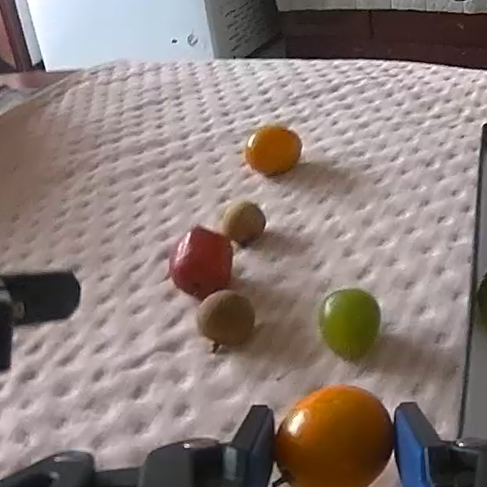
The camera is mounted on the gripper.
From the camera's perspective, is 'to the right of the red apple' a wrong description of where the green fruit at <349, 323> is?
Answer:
no
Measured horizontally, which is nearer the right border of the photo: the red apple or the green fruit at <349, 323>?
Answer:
the green fruit
